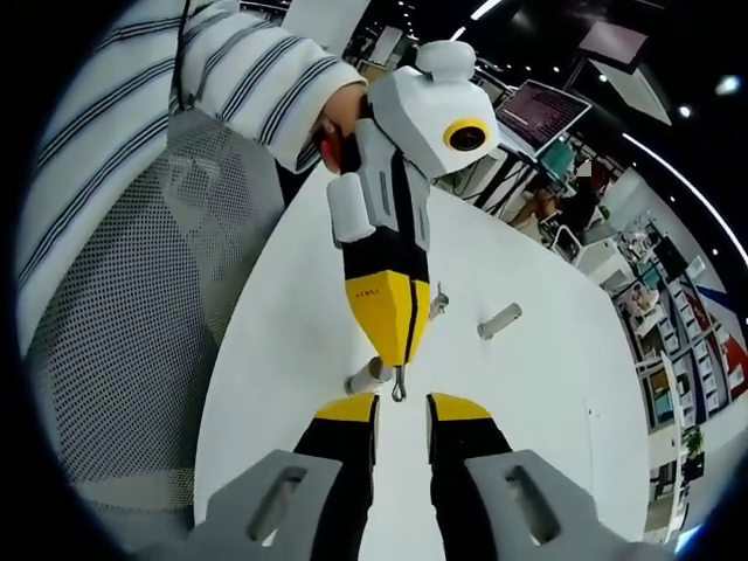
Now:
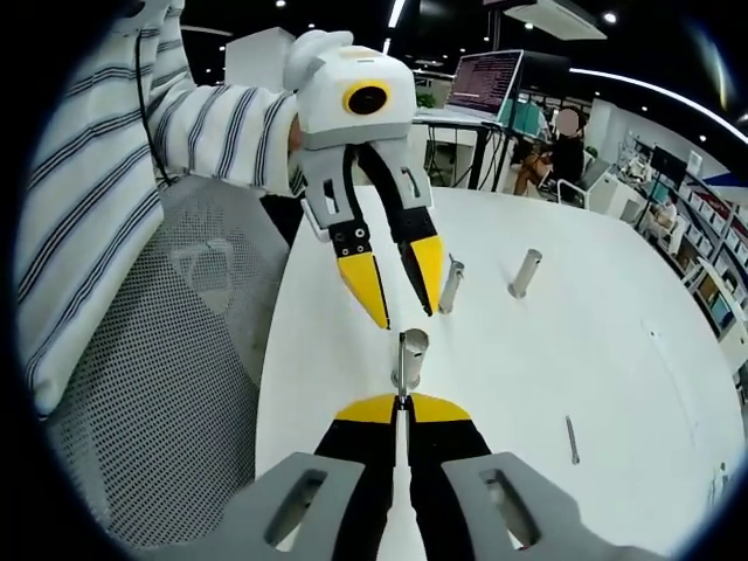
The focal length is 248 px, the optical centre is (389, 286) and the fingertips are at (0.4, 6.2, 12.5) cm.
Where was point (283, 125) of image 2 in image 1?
[319, 92]
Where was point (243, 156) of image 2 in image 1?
[257, 104]
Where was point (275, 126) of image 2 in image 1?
[309, 89]
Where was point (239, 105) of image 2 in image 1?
[274, 48]
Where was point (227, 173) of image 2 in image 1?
[231, 117]
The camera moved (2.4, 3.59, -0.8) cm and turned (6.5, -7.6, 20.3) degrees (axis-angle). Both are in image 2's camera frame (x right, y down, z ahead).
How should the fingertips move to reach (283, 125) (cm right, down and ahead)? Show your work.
In image 1: (319, 92)
Lens distortion: too large to triangulate
Depth ≈ 16.3 cm
Right of the camera ≈ -9.0 cm
Down from the camera ≈ -13.6 cm
Offset = (right, down, depth) - fingertips = (-9.0, -13.6, 16.3) - (0.4, 6.2, 12.5) = (-9.4, -19.8, 3.8) cm
Between the fingers? no
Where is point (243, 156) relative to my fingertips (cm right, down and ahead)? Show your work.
In image 1: (257, 104)
Lens distortion: too large to triangulate
Depth ≈ 17.7 cm
Right of the camera ≈ -13.5 cm
Down from the camera ≈ -12.1 cm
Offset = (right, down, depth) - fingertips = (-13.5, -12.1, 17.7) - (0.4, 6.2, 12.5) = (-13.9, -18.3, 5.2) cm
Between the fingers? no
